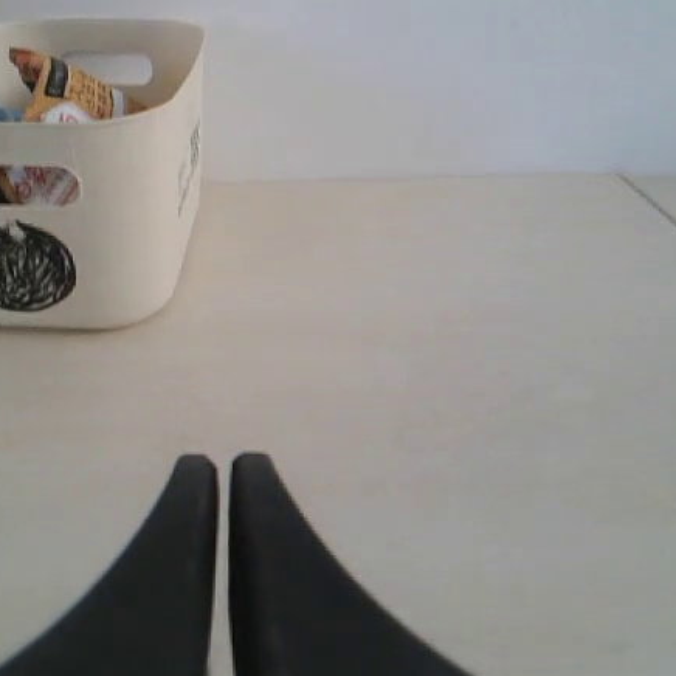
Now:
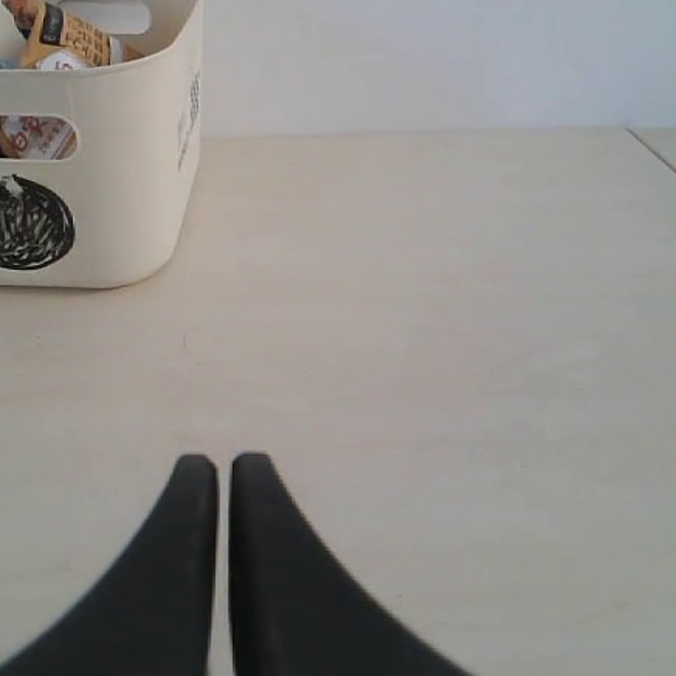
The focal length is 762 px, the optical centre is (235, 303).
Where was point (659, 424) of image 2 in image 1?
[649, 467]
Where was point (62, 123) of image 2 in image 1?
[65, 172]
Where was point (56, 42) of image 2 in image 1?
[60, 95]
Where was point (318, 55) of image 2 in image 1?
[314, 105]
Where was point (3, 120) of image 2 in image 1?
[8, 169]
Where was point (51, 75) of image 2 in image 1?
[55, 127]
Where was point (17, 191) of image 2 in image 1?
[20, 236]
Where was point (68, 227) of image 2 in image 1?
[70, 270]
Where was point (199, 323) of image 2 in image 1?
[196, 365]
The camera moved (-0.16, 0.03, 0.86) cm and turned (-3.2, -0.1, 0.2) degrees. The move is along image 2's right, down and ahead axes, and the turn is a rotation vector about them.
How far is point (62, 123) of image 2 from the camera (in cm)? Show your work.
Same point in image 1: (65, 172)
Lens distortion: small
Without the rotation = (65, 172) rotated by (3.2, 0.1, -0.2) degrees = (64, 128)
Disparity in y = 128 − 123 = 5 px, too small to triangulate
Estimated depth ≈ 43.2 cm
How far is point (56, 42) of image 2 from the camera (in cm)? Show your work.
Same point in image 1: (60, 95)
Lens distortion: small
Without the rotation = (60, 95) rotated by (3.2, 0.1, -0.2) degrees = (58, 49)
Disparity in y = 49 − 42 = 7 px, too small to triangulate
Estimated depth ≈ 45.9 cm
